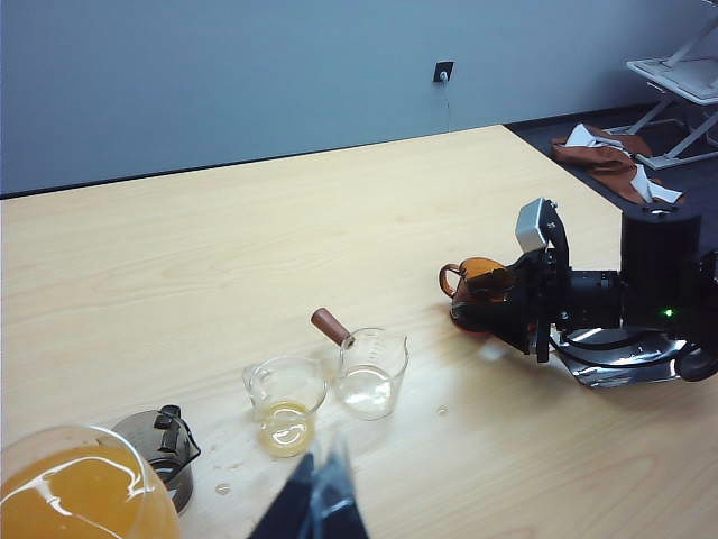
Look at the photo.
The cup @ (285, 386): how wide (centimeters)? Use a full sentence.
A gripper closing on the cup @ (285, 386) needs an opening of about 6.4 centimeters.
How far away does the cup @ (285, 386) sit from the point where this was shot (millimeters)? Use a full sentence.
From the viewpoint of this photo, the cup @ (285, 386) is 468 millimeters away.
